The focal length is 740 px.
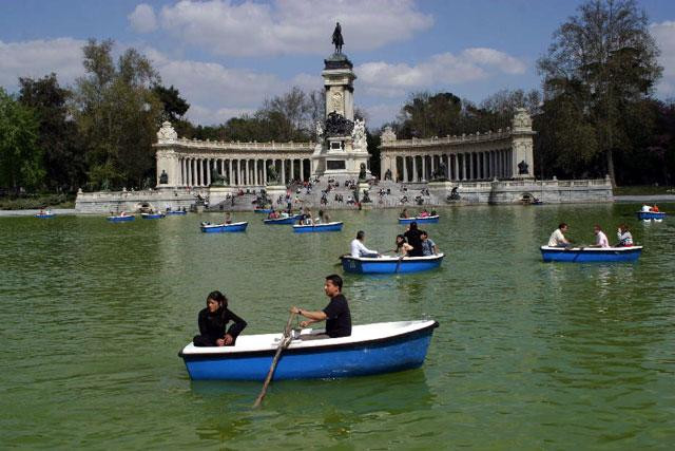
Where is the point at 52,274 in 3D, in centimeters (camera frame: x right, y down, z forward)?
(-978, 166, 2544)

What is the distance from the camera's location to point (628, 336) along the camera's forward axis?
13891 mm

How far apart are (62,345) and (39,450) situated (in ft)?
18.1

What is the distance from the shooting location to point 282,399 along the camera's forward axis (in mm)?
10797

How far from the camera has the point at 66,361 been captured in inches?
524

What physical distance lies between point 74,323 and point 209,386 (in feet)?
21.4

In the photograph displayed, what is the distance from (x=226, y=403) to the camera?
35.2 ft

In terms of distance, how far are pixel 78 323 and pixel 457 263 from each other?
1313cm

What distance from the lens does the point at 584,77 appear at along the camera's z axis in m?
76.8

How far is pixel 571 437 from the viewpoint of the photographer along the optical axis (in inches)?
357

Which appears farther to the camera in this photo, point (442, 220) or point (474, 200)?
point (474, 200)

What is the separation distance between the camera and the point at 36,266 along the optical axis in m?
27.8

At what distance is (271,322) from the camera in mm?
16031

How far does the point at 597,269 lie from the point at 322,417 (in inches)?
585

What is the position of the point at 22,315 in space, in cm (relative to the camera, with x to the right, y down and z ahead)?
(-757, 216, 1784)

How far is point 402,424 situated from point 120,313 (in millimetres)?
10053

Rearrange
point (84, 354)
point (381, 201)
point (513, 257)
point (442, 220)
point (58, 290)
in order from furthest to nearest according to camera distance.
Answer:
1. point (381, 201)
2. point (442, 220)
3. point (513, 257)
4. point (58, 290)
5. point (84, 354)

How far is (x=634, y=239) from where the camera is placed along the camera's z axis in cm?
3250

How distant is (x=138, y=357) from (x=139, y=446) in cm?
437

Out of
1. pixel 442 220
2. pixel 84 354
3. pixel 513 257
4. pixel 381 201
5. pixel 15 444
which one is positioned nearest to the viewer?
pixel 15 444

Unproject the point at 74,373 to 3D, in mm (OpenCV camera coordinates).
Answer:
(-4457, 2501, 12570)

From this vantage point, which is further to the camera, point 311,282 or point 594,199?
point 594,199
